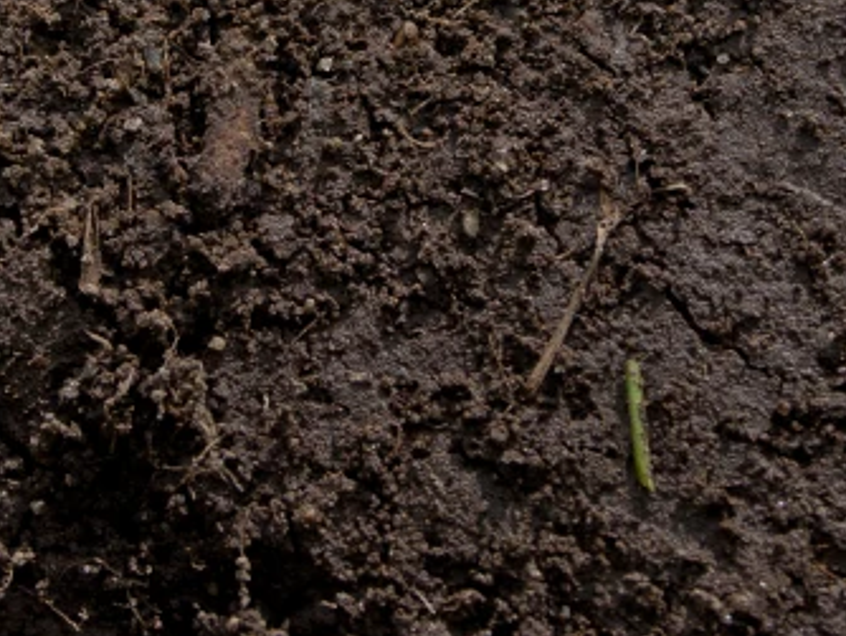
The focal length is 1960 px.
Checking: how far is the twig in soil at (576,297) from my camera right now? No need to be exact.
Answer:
Roughly 183 mm.
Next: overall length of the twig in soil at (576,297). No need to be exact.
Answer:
Around 20 mm long.
